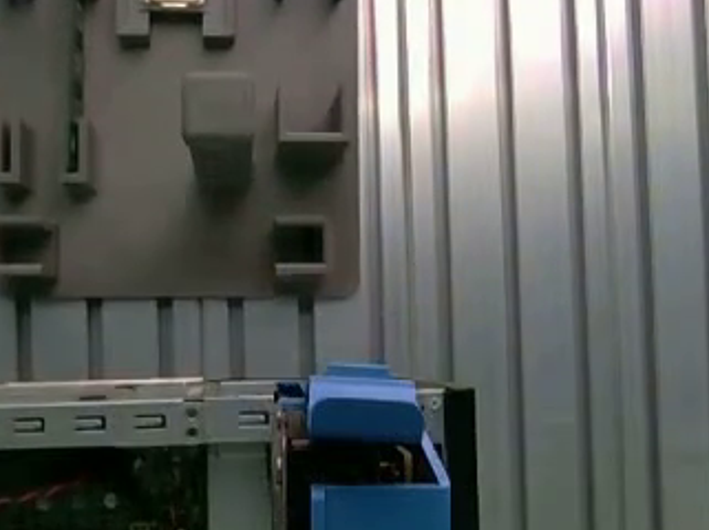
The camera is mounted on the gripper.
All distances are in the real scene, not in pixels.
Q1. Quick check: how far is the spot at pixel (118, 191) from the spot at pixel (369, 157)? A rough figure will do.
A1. approx. 14 centimetres

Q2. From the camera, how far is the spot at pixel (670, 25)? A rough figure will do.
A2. approx. 54 centimetres

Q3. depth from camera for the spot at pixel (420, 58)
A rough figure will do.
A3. approx. 52 centimetres

